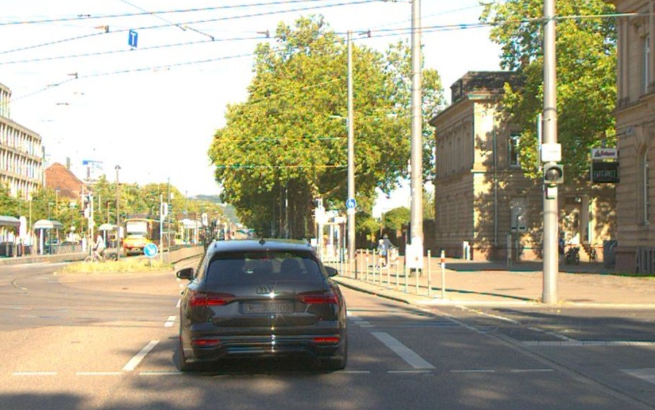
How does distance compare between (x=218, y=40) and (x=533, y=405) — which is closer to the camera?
(x=533, y=405)

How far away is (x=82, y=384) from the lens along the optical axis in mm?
11908

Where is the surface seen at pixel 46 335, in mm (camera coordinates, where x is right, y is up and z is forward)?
(-4219, -1877, 17562)

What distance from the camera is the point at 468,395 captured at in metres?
11.1

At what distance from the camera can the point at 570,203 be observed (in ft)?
247

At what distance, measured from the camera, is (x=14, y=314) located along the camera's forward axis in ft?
74.1

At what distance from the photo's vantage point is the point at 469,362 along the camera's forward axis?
13.7 m

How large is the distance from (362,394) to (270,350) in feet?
4.08

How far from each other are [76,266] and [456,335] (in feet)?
119

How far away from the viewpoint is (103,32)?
73.9ft

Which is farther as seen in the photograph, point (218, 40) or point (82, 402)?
point (218, 40)

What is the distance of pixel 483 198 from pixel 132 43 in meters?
50.6

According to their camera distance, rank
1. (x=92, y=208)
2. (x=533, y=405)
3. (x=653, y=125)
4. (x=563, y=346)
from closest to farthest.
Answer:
(x=533, y=405), (x=563, y=346), (x=653, y=125), (x=92, y=208)

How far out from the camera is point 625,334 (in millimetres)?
17009

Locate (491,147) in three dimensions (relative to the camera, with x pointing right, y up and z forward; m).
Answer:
(10.16, 3.38, 73.57)

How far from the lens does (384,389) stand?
11.5 metres

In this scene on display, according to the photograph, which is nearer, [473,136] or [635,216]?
[635,216]

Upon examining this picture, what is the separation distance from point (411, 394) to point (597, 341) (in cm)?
560

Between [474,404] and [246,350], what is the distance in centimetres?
258

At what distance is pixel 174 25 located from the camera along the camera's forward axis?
2169 cm

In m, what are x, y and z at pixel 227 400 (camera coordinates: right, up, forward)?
(-0.92, -1.72, 10.84)

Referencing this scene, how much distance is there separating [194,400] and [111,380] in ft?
5.80

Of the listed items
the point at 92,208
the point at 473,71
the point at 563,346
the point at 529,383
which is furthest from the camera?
the point at 473,71
